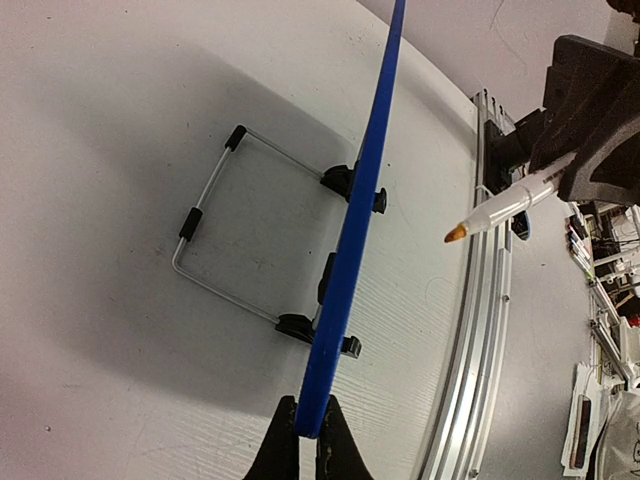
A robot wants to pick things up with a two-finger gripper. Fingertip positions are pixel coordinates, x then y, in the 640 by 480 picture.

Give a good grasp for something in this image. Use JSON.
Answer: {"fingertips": [[172, 217], [208, 234]]}

